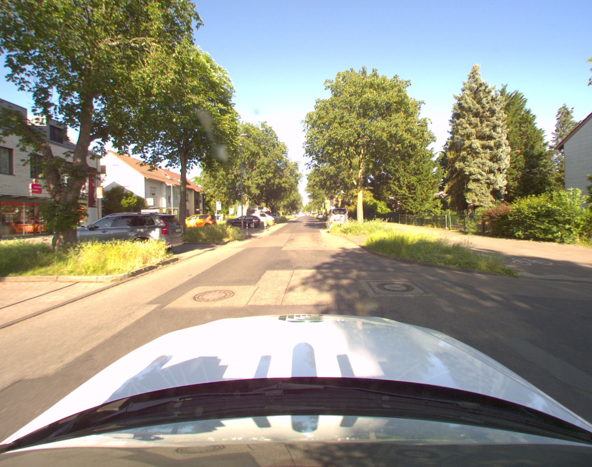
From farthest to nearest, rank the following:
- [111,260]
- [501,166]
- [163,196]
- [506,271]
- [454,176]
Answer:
[163,196], [454,176], [501,166], [111,260], [506,271]

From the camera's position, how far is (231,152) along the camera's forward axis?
51.6ft

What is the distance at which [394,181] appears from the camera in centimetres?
2540

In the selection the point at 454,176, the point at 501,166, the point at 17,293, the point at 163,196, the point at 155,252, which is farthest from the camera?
the point at 163,196

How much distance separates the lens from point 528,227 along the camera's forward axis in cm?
1139

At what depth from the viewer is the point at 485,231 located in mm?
14472

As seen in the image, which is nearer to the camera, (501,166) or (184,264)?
(184,264)

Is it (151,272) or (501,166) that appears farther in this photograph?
(501,166)

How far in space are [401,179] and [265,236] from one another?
46.0 ft

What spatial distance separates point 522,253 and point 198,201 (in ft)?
174

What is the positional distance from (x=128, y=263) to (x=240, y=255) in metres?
3.71

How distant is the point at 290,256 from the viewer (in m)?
9.81

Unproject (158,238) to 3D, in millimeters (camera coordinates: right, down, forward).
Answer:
(-5352, 150, 10709)

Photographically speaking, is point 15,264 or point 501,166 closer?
point 15,264

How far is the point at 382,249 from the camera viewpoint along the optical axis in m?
10.1

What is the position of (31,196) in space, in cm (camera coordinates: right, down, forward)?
(-1859, -263, 1911)

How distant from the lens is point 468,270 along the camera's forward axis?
7155 millimetres

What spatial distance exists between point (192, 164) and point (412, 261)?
1689cm

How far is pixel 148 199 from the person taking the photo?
118 ft

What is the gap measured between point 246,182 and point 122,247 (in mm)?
29165

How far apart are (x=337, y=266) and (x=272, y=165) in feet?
87.1

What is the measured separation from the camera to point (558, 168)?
88.3ft

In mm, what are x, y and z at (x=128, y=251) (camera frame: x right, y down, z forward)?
(-4861, 497, 8019)
